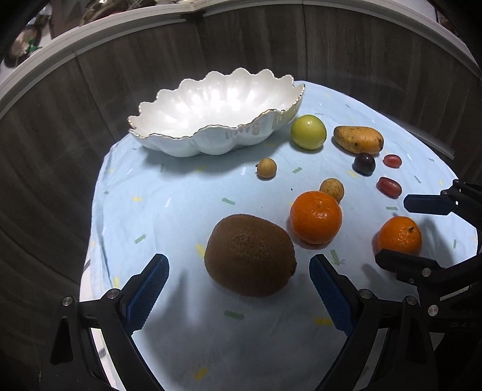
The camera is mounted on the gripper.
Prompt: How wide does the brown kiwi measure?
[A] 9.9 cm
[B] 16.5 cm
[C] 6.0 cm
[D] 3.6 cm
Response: C

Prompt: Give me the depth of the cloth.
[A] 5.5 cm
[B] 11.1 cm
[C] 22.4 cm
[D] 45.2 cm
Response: B

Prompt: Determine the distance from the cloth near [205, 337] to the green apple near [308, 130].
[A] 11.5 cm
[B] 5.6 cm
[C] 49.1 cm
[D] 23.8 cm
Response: D

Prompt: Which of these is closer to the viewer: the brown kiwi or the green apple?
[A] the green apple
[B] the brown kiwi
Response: B

